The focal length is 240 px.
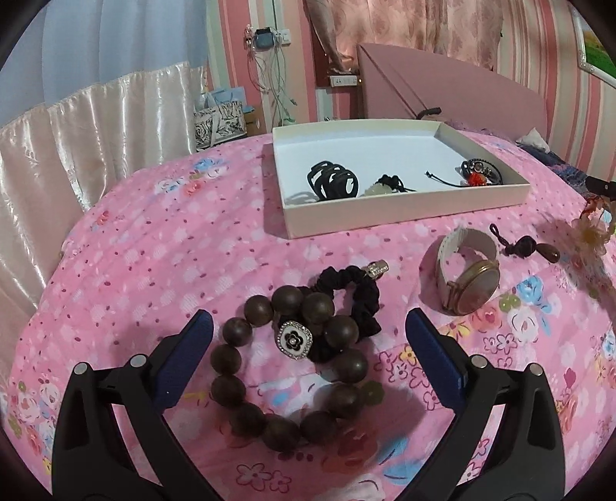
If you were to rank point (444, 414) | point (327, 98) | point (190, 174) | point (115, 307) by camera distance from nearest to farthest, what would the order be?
point (444, 414), point (115, 307), point (190, 174), point (327, 98)

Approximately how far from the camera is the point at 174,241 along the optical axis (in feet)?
0.690

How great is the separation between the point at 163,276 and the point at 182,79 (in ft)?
2.170

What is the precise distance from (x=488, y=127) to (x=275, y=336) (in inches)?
71.72

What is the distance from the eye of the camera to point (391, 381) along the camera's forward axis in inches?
4.44

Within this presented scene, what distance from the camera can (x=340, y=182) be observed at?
200mm

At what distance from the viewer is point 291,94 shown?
3.501 ft

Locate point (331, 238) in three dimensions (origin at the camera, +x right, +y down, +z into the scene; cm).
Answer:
(2.0, -0.6, 20.2)

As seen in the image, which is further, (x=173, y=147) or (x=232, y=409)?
(x=173, y=147)

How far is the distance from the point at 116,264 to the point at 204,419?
0.588ft

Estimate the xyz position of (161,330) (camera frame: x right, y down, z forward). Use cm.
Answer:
(-10.7, 6.2, 14.2)

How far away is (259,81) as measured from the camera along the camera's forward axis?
0.995 metres

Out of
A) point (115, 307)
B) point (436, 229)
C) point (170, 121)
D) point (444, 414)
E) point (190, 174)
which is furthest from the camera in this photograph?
point (170, 121)

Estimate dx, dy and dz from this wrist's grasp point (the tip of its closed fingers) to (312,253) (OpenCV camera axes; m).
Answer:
(0.004, -0.028, 0.060)

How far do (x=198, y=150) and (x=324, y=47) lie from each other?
82.8cm

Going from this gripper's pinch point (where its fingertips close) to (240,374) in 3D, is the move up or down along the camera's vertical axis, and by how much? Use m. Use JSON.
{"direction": "down", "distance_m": 0.041}

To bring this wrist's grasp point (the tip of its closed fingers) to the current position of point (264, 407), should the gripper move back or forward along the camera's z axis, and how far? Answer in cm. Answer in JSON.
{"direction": "back", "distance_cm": 2.3}

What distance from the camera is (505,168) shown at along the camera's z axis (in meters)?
0.246

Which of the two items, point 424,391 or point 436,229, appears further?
point 436,229

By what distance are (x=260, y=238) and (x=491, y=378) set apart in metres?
0.193

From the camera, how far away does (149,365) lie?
6.0 centimetres

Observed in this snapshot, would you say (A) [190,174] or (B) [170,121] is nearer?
(A) [190,174]

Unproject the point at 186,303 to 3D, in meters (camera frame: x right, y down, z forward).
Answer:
(-0.091, 0.044, 0.159)

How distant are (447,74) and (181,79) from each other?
1396 mm

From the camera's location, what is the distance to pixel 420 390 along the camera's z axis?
10.5cm

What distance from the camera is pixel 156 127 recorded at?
0.515m

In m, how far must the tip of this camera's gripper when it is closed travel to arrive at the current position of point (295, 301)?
0.010
